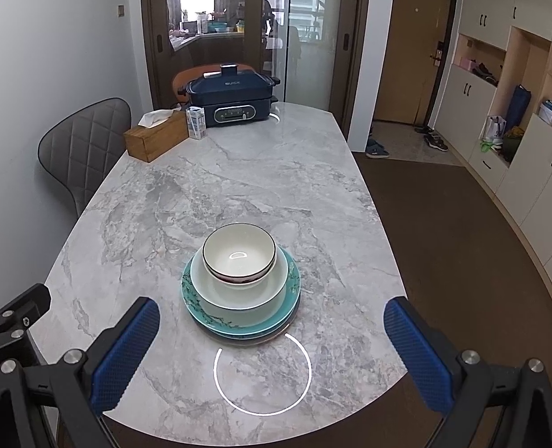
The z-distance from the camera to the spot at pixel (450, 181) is 2.14 m.
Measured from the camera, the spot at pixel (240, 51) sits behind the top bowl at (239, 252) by 1.28 m.
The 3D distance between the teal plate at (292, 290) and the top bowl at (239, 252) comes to 0.11 m.
